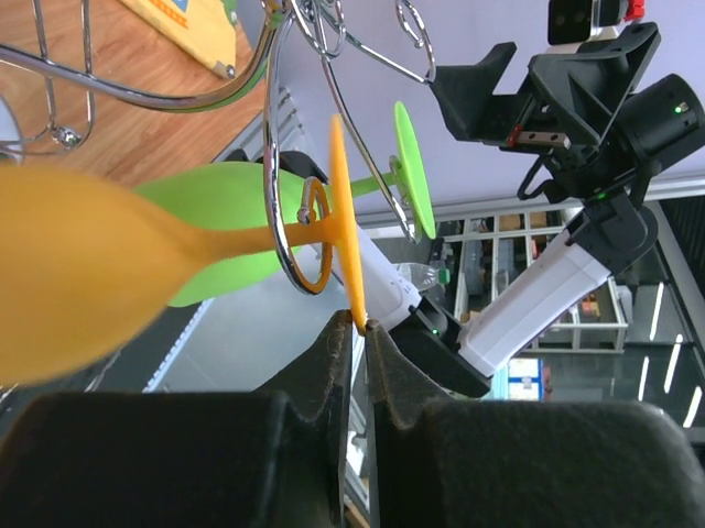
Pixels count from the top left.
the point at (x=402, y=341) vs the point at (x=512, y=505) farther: The point at (x=402, y=341)
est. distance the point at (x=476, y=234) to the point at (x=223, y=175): 506.3 centimetres
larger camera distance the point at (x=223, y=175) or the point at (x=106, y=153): The point at (x=106, y=153)
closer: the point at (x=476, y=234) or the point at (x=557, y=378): The point at (x=557, y=378)
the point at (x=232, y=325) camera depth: 60.2 centimetres
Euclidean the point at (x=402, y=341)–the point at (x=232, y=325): 24.6 centimetres
